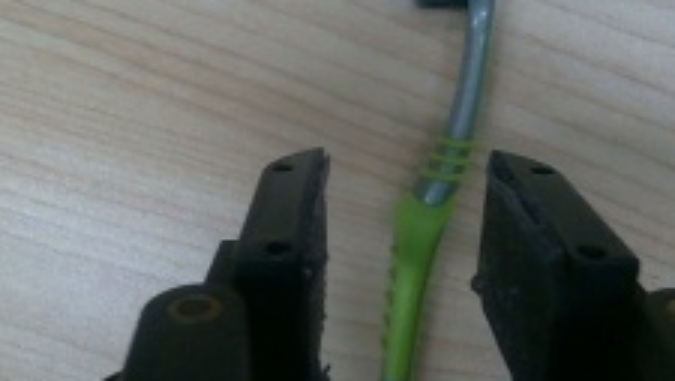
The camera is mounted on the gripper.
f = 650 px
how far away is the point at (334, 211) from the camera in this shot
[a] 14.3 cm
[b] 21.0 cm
a
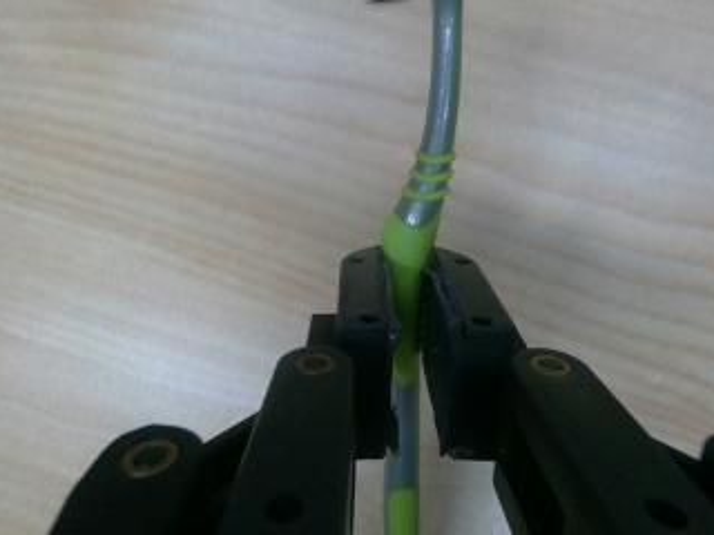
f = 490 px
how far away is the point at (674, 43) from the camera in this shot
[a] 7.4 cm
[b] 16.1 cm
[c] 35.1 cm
b
